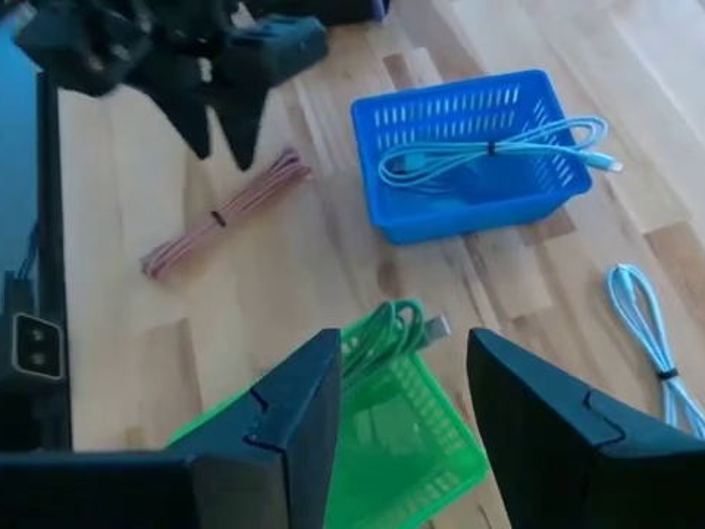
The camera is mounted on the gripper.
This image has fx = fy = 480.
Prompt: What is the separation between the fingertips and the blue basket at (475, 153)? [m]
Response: That's about 0.289 meters.

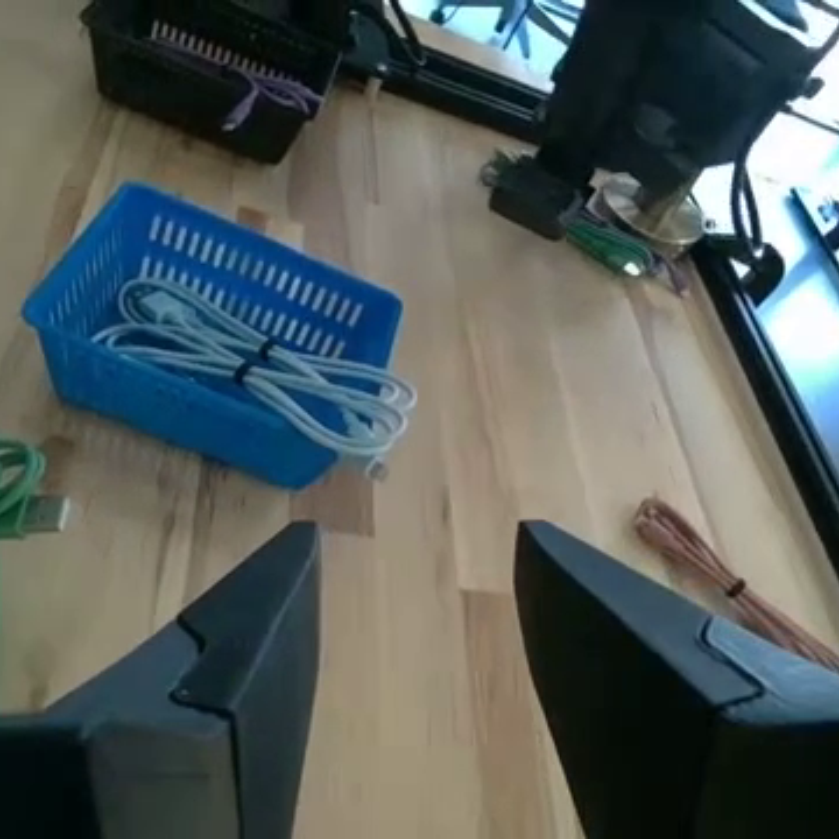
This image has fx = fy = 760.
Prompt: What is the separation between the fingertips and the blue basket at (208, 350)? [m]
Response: That's about 0.273 meters.

